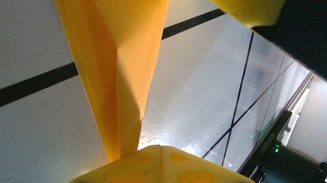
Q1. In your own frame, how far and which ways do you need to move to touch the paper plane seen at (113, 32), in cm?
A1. left: 1.2 cm / up: 5.3 cm / back: 0.9 cm

